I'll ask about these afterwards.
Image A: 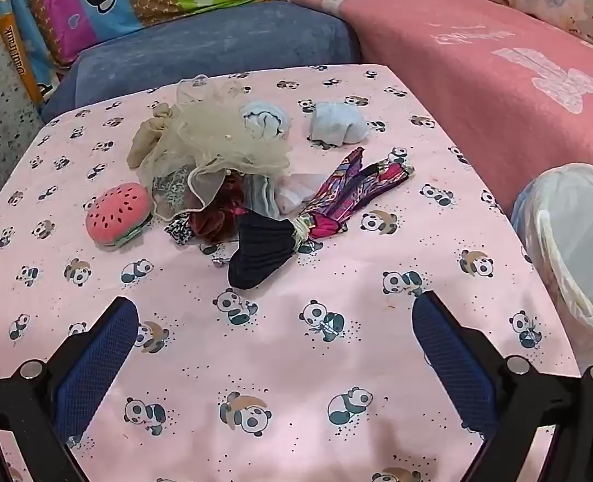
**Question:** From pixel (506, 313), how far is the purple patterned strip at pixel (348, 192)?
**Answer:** About 19cm.

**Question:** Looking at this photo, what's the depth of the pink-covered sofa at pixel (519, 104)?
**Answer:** About 43cm.

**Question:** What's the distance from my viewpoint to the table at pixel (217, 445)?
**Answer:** About 20cm.

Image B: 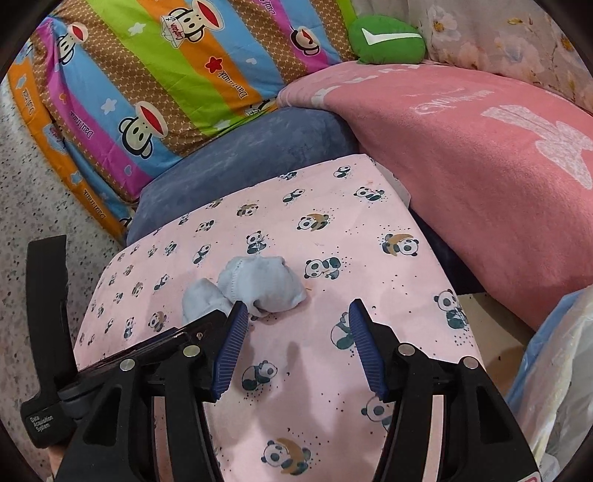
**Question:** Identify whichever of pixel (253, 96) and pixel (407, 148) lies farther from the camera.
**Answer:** Pixel (253, 96).

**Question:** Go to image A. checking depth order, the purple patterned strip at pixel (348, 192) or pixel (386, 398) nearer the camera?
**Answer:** Pixel (386, 398).

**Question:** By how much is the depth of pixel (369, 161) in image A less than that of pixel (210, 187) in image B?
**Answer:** 16cm.

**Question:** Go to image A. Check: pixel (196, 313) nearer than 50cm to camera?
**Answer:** Yes.

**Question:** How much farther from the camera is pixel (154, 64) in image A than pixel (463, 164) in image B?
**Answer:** 36cm.

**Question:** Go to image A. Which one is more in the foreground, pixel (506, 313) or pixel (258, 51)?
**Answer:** Pixel (506, 313).

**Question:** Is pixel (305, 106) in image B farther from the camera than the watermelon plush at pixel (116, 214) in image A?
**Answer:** Yes.

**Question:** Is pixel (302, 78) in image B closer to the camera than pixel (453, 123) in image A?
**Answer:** No.

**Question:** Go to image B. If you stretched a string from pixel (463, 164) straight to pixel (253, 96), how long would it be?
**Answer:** About 82cm.

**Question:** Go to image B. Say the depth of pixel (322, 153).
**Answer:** About 60cm.

